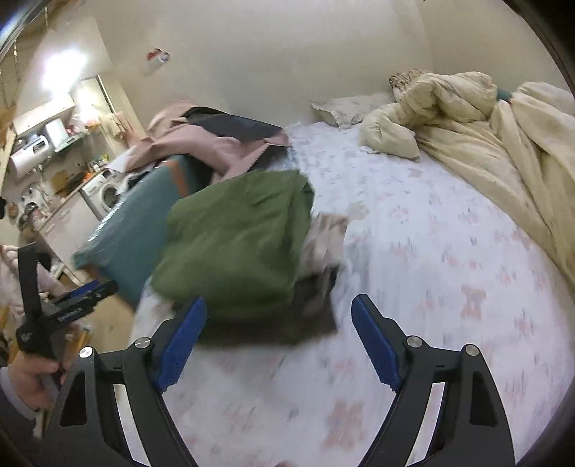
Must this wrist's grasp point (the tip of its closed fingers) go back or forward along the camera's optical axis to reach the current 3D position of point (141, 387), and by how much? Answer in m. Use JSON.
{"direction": "back", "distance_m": 0.076}

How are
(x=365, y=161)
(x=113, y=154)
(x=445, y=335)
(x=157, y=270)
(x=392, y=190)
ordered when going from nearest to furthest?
1. (x=445, y=335)
2. (x=157, y=270)
3. (x=392, y=190)
4. (x=365, y=161)
5. (x=113, y=154)

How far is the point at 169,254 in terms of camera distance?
343 mm

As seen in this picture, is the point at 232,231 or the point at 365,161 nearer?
the point at 232,231

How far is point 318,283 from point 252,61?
132.4cm

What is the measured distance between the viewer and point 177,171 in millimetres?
696

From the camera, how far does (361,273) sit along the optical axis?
1.202 ft

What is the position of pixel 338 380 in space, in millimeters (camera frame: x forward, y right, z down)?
(257, 84, 200)

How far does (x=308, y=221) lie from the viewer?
12.12 inches

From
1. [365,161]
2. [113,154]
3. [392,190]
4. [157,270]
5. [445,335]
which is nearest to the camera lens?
[445,335]

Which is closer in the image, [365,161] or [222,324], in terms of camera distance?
[222,324]

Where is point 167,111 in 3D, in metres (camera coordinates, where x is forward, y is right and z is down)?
(1.073, -0.684, -0.781)

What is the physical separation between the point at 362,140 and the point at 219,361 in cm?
81.4

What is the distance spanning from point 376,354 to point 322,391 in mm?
236

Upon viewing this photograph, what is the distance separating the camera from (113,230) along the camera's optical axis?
41.7 cm

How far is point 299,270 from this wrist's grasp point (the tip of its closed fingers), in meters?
0.171

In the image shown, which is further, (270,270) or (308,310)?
(308,310)

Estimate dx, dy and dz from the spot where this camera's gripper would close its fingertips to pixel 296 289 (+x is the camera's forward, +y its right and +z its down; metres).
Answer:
(0.168, 0.023, 0.032)

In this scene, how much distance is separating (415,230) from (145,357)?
1.510 ft

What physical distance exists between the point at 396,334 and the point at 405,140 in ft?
2.271

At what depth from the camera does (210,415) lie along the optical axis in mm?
255

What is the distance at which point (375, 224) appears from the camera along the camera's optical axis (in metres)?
0.436

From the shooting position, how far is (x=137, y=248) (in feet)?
1.587

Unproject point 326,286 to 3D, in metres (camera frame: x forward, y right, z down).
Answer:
(0.327, 0.072, 0.073)

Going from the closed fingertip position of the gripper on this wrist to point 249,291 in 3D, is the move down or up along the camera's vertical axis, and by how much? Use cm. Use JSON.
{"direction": "down", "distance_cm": 3.0}

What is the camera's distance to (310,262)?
29.8 centimetres

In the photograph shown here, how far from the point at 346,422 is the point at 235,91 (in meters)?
1.517
